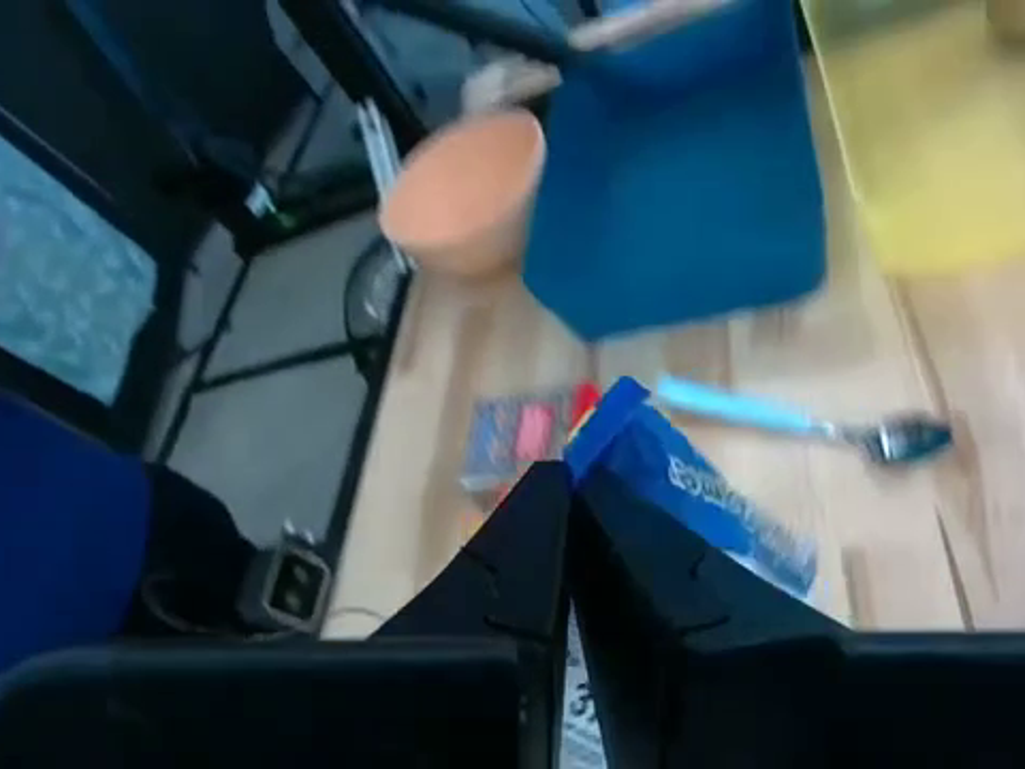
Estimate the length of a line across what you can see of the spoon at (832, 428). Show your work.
Real span ~ 14.6 cm
Edges: (665, 404), (948, 445)
Span in pixels = sqrt((948 - 665)**2 + (445 - 404)**2) = 286 px
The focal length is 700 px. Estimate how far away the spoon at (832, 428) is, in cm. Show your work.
Distance = focal length * real span / span in pixels = 700 * 14.6 / 286 = 35.7 cm
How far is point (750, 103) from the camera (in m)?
0.548
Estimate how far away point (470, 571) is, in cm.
7.1
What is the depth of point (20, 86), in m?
2.481
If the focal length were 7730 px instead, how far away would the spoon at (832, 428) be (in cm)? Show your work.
Distance = focal length * real span / span in pixels = 7730 * 14.6 / 286 = 394.6 cm
